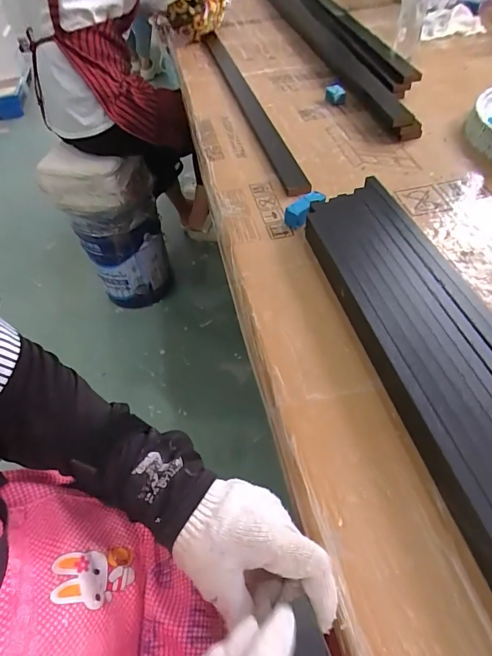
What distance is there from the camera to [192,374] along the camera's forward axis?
132.7 cm

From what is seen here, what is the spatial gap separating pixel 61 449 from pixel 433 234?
47.6 centimetres

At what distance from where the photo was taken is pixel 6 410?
0.297m

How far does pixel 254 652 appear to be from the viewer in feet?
0.759

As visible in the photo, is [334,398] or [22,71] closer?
[334,398]

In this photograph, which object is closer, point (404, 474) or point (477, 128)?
point (404, 474)

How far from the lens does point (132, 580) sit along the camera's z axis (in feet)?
1.054

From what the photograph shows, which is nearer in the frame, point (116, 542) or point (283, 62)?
point (116, 542)

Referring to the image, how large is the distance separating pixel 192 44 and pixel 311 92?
38.3 cm

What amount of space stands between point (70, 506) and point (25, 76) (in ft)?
9.035

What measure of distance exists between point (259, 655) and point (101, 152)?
1153mm

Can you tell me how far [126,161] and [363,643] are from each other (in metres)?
1.149

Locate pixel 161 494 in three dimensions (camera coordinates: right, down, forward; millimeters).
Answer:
(-62, 123, 295)

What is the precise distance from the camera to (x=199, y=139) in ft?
2.312

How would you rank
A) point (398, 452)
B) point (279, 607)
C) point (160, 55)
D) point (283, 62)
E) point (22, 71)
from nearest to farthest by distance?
1. point (279, 607)
2. point (398, 452)
3. point (283, 62)
4. point (160, 55)
5. point (22, 71)

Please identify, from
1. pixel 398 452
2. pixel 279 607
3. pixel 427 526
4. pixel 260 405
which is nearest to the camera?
pixel 279 607

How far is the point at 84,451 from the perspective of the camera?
0.986 feet

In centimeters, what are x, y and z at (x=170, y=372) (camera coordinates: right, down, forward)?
(-26.0, 15.4, 137.7)

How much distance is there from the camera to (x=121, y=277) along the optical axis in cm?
138.5

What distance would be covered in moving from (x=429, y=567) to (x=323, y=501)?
8.4cm

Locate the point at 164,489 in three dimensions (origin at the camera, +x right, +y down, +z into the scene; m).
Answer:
(-0.060, 0.119, 0.296)

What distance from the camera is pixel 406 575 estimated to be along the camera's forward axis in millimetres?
286

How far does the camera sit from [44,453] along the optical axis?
0.307 m
